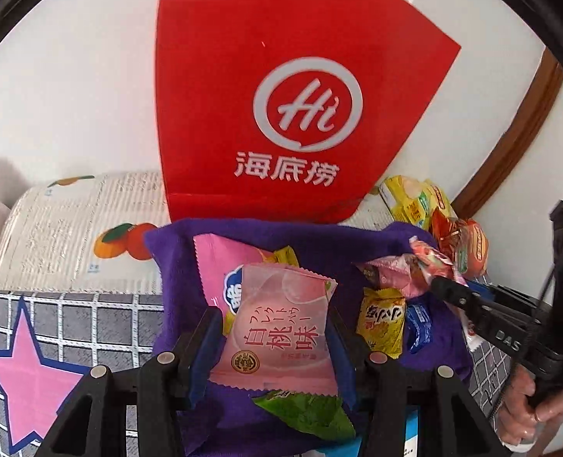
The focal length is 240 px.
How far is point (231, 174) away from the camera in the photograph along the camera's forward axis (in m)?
0.207

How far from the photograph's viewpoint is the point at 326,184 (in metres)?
0.235

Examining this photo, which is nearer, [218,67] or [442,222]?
[218,67]

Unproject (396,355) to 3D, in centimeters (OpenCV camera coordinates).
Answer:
(12.5, 13.2, 20.7)

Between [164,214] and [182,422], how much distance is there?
0.219 m

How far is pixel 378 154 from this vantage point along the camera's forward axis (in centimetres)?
21.2

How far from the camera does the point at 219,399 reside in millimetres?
150

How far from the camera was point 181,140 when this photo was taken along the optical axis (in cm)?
16.6

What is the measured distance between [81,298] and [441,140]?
594 millimetres

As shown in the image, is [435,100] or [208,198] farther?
[435,100]

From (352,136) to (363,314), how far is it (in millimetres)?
170

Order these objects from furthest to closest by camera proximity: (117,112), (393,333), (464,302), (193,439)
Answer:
1. (117,112)
2. (393,333)
3. (464,302)
4. (193,439)

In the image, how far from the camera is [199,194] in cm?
22.0

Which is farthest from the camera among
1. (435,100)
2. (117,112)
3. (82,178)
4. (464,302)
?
(435,100)

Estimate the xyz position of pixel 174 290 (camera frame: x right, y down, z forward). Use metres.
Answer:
(-0.085, 0.048, 0.171)

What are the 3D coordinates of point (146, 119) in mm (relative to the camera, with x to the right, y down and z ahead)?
(-162, -139, 237)

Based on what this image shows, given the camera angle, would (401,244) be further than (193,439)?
Yes

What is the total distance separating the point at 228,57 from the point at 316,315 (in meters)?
0.161

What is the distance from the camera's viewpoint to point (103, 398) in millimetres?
43

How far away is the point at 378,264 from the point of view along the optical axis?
24.6 cm

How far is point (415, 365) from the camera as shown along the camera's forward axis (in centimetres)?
21.2

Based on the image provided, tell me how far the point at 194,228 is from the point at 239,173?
0.211 feet

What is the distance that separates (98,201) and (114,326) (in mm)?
169
